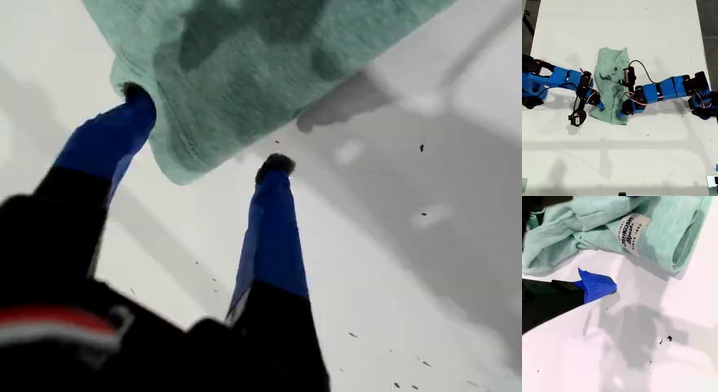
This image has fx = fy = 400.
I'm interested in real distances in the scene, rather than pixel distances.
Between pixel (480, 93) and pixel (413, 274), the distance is 9 cm.
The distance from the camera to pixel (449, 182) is 15 cm.
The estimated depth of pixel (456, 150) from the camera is 14 cm.
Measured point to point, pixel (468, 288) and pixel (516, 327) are 3 cm apart.
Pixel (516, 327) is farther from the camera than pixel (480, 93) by 5 cm.
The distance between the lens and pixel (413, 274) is 18 cm.
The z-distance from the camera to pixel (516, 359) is 19 cm.
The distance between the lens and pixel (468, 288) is 17 cm.
